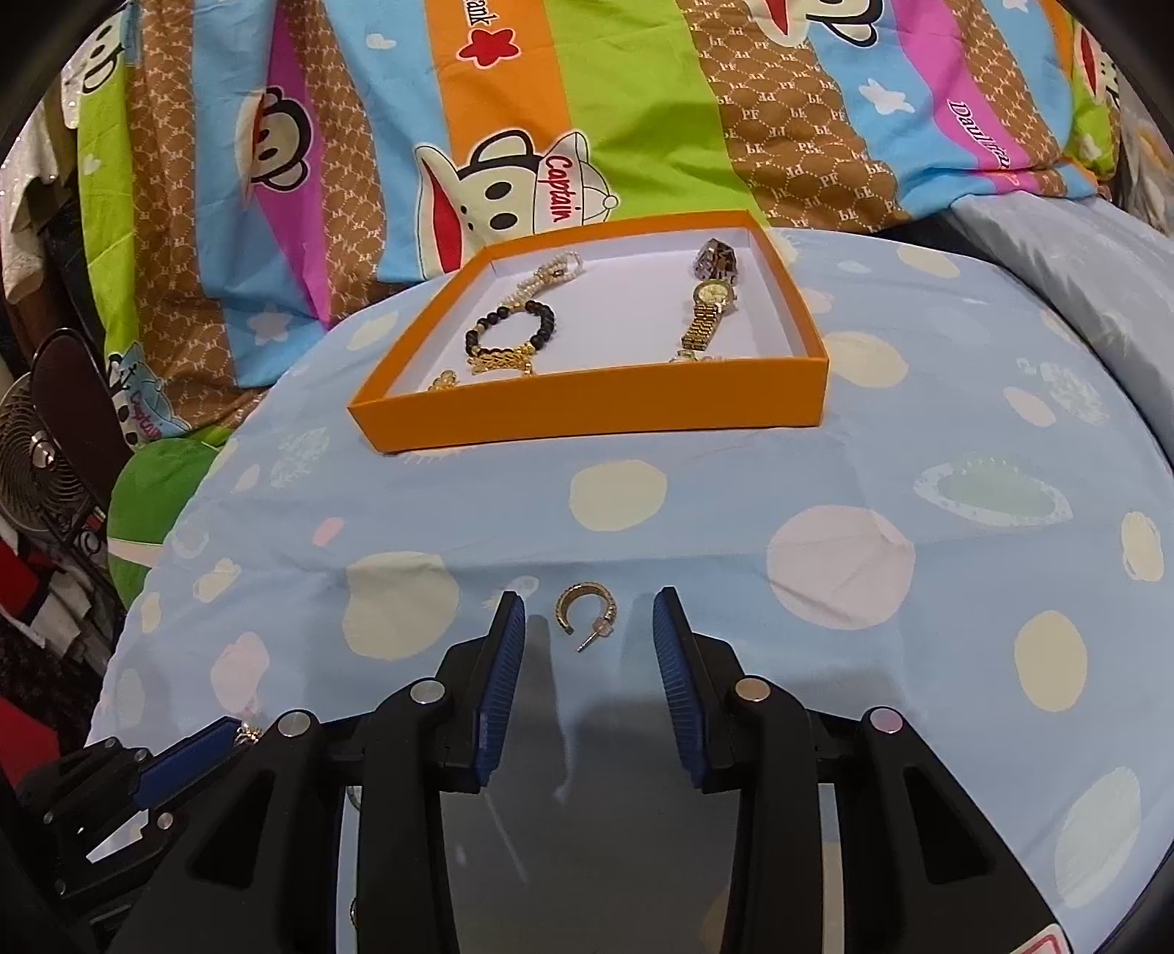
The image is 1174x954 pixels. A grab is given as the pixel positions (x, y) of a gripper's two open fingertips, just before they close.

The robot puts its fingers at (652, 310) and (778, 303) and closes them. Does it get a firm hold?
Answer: No

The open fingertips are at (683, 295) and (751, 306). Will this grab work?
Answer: Yes

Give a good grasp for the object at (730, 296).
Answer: [[684, 298], [738, 313]]

